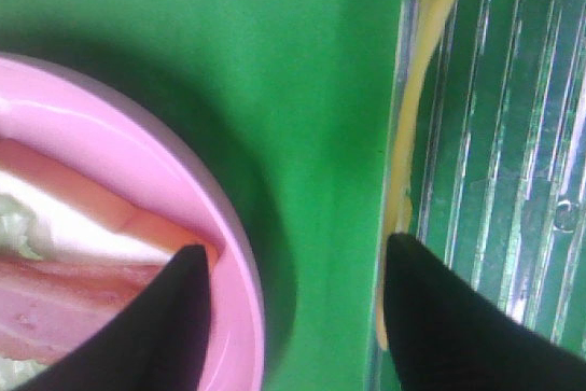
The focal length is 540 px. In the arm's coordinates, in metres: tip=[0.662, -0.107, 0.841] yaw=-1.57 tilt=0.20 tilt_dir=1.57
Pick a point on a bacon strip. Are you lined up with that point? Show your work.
Bacon strip: pixel (13, 308)
Going straight down, the gripper lands at: (332, 131)
Offset right in the picture ≈ -0.119 m
Offset up in the picture ≈ -0.070 m
Picture right, in the arm's axes = (cos(yaw), sin(yaw)) = (cos(-1.57), sin(-1.57)) = (0.001, -1.000)
Picture up, in the arm's axes = (-sin(yaw), cos(yaw)) = (1.000, 0.001)
Move = offset right × picture right + offset up × picture up = -0.119 × (0.001, -1.000) + (-0.070) × (1.000, 0.001) = (-0.070, 0.119) m
Target = tip + move = (0.662, -0.107) + (-0.070, 0.119) = (0.592, 0.012) m
Distance to move = √((-0.070)² + 0.119²) = 0.138 m
Lined up (within 0.02 m)? 0.138 ≥ 0.02, so no
